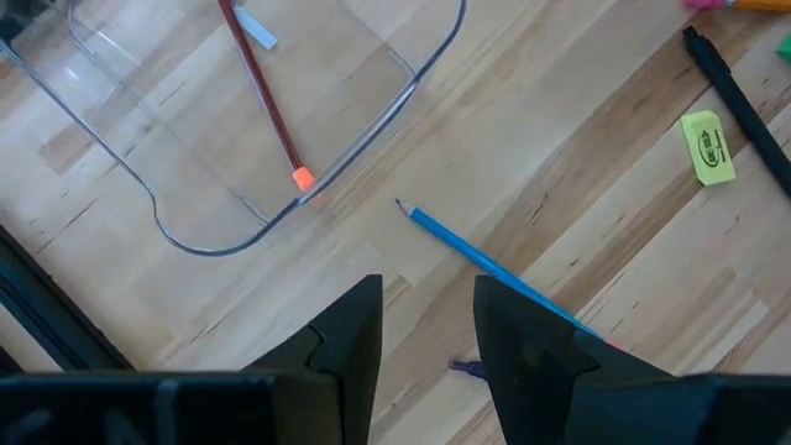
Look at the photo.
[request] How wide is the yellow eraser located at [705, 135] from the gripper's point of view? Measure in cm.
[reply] 2.4
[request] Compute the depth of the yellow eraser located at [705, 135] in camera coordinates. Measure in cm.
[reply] 26.8
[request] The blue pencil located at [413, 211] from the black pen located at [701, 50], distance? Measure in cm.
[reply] 22.6
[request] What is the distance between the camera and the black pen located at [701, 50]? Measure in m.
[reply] 0.270
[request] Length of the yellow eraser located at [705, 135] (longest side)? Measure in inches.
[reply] 1.9
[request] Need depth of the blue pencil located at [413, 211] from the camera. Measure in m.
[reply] 0.268
